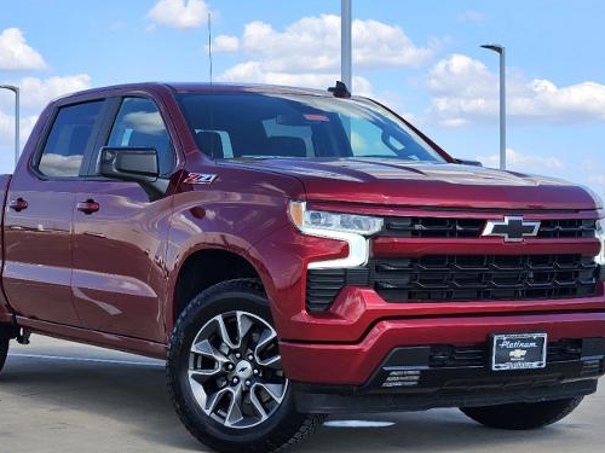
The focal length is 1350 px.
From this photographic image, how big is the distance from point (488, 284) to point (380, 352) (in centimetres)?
70

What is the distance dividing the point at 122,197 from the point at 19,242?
1387 millimetres

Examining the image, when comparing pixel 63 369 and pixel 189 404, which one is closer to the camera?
pixel 189 404

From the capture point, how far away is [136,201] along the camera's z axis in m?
7.41

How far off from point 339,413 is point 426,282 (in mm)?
735

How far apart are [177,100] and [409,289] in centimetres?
211

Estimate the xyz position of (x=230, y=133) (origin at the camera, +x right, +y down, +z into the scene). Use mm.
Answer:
(-400, -518, 7493)

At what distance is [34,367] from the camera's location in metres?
10.7

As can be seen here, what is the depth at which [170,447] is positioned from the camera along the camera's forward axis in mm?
6874

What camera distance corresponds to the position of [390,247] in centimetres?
616

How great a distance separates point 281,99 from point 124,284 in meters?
1.47

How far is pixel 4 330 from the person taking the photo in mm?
9267

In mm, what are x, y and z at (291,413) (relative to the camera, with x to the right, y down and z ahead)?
(-55, 891, 6393)

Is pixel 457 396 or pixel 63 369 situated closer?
pixel 457 396

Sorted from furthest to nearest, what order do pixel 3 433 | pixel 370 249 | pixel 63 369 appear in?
1. pixel 63 369
2. pixel 3 433
3. pixel 370 249

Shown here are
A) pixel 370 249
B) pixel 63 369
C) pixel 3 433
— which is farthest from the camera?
pixel 63 369

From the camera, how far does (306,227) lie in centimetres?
621

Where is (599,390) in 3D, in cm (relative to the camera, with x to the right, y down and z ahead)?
(206, 114, 937)

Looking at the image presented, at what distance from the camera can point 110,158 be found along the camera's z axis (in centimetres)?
726

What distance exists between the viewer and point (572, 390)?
7.01 metres

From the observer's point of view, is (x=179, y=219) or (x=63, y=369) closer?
(x=179, y=219)

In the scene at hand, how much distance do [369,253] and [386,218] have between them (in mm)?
184

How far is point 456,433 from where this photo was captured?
7514 mm
